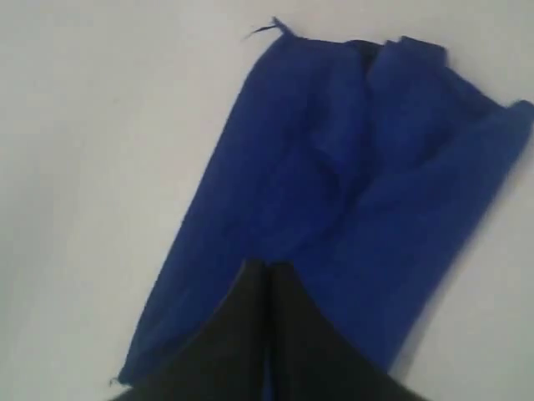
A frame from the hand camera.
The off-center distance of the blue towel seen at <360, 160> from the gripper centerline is 6.8 centimetres to the right.
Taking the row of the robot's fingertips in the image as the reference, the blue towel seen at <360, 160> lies above it.
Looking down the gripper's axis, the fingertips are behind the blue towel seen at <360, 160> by 16.8 centimetres.
